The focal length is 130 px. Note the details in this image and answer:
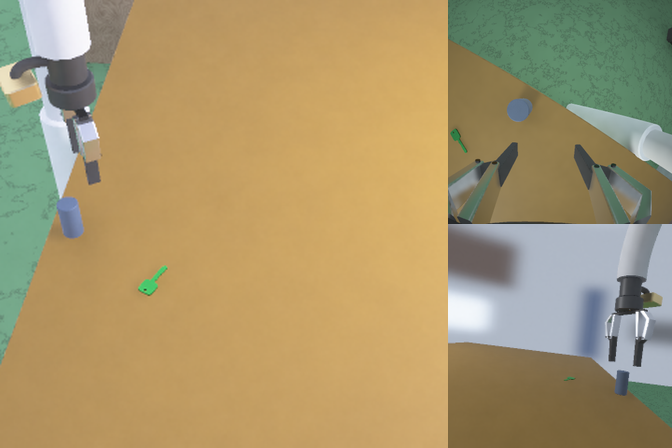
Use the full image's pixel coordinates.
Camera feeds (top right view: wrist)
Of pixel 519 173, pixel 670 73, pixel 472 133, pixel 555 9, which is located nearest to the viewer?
pixel 472 133

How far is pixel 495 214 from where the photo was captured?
24.2 cm

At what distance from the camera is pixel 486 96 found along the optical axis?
0.697 feet

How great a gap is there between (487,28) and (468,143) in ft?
4.021

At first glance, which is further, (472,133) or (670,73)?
(670,73)

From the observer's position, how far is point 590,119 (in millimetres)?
561

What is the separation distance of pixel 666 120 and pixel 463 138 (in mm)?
1942

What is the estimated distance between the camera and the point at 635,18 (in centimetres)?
112.7

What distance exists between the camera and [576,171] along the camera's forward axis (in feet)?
0.829

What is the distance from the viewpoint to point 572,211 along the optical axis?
0.267 m

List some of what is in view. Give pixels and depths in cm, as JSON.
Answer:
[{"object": "key", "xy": [457, 137], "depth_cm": 20.8}, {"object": "cylinder", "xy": [519, 109], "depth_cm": 16.6}]

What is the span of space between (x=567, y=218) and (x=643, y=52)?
159.0cm

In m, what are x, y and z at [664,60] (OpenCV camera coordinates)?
(1.359, -0.647, 1.235)

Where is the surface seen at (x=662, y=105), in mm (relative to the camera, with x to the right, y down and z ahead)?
(1274, -81, 1287)

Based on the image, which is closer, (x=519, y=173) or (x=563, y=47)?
(x=519, y=173)

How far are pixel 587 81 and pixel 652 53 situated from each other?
0.969 m

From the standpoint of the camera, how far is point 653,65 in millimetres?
1213

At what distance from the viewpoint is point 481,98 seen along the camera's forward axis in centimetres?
21.1
